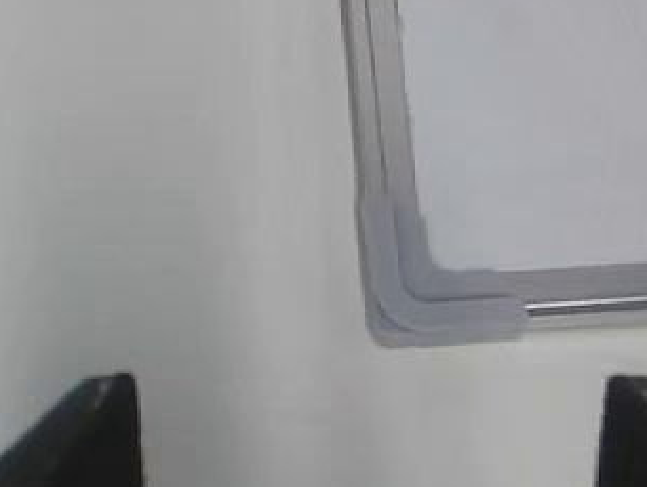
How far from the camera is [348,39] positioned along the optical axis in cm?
36.5

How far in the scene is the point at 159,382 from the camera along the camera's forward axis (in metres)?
0.322

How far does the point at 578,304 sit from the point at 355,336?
7.0 centimetres

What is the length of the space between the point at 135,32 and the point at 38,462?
0.290m

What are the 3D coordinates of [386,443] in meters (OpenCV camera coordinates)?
(0.019, 0.059, 0.314)

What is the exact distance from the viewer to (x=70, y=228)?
341mm

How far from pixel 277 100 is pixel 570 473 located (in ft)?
0.505

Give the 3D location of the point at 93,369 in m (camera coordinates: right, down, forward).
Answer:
(-0.071, 0.039, 0.323)

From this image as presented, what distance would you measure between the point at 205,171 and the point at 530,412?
13.0 centimetres

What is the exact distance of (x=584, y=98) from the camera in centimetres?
35.3

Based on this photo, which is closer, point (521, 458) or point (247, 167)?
point (521, 458)

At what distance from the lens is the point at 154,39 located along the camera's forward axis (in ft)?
1.203

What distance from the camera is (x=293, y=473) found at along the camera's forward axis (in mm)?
311

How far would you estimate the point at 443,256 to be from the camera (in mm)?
333

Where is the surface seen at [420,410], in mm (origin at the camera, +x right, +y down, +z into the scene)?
(29, 50, 317)

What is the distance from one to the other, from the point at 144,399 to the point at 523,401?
11.5 cm

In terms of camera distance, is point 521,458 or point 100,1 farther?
point 100,1

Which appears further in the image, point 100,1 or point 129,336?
point 100,1

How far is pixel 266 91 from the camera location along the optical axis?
0.358 metres

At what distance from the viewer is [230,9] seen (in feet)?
1.216

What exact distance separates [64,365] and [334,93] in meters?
0.127
